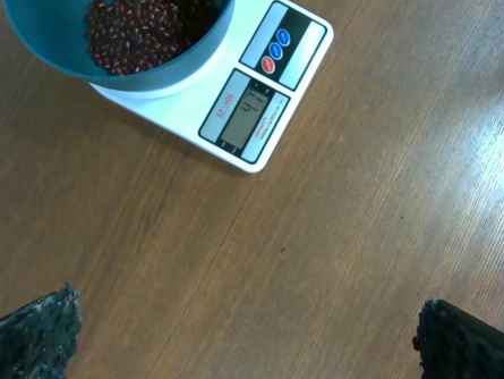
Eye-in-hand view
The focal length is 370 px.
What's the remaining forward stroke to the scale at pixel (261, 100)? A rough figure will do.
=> 25 cm
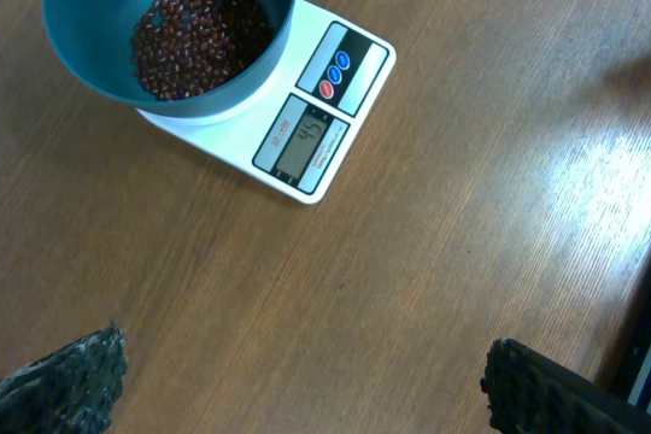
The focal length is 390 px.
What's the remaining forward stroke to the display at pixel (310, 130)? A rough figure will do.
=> 25 cm
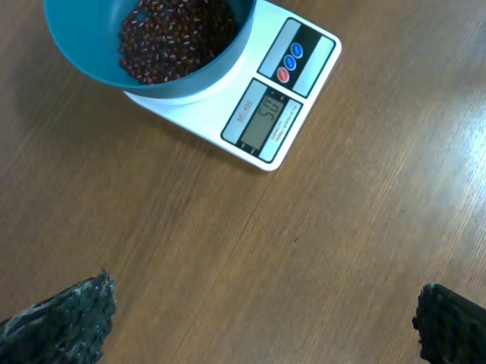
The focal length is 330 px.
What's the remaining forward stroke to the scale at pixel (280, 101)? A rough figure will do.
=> 25 cm
